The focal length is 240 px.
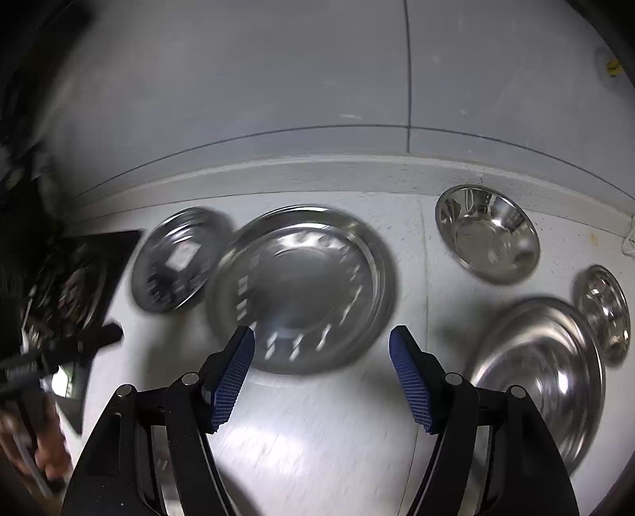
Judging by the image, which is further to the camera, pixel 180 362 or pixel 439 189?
pixel 439 189

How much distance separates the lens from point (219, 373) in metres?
0.078

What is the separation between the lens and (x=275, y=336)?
0.751 ft

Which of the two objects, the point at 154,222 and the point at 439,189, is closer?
the point at 439,189

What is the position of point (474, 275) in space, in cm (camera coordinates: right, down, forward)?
(16.8, 0.9, 22.6)

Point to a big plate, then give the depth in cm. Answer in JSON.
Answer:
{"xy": [302, 290], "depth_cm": 25.1}

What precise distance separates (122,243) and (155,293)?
20.6cm

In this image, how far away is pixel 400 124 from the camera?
24.2 cm

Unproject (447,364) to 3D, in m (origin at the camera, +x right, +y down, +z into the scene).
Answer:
(0.117, 0.089, 0.187)

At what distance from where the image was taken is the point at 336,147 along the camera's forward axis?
0.950 ft

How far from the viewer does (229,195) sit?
36.4 centimetres

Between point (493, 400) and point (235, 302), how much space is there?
250 millimetres

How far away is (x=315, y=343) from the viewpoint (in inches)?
8.63

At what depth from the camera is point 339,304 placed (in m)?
0.235

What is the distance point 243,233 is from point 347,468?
11.07 inches

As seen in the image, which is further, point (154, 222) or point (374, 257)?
point (154, 222)

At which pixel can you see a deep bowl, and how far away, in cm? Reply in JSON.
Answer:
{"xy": [488, 238], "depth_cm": 23.6}

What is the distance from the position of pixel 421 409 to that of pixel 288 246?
0.780 feet

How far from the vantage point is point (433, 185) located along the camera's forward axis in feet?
0.932
